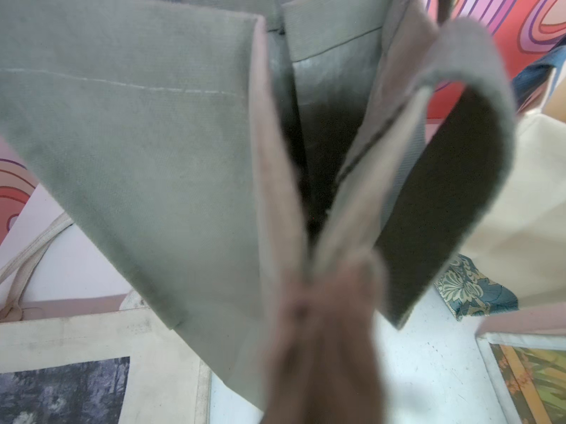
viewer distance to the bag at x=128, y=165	112mm
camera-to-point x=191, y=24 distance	77mm
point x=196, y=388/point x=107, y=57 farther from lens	point x=196, y=388
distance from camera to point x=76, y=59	87mm
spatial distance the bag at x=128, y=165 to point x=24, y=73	40mm
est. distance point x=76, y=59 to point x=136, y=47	23mm
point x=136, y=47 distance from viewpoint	82mm
